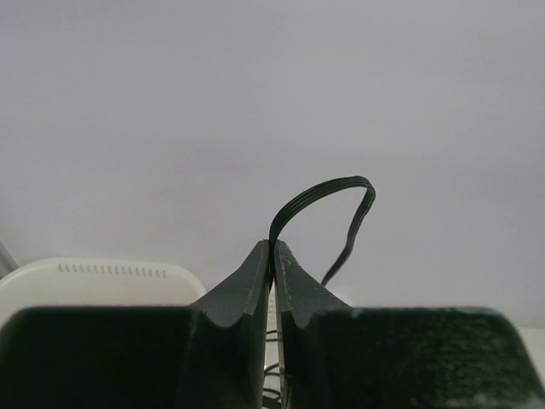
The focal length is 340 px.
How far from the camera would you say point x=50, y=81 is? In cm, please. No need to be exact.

37cm

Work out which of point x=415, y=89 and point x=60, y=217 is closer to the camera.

Point x=415, y=89

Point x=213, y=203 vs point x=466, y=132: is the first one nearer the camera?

No

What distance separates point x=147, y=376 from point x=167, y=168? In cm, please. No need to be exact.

44cm

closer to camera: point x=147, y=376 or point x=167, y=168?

Point x=147, y=376

